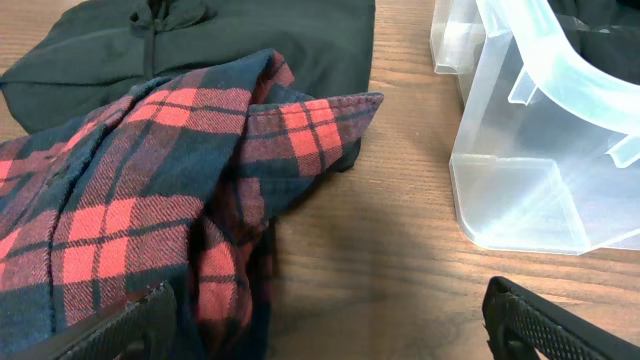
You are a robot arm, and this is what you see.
shirt visible? (yes/no)

Yes

How far does the camera sit from pixel <342, 68>, in m?

0.244 m

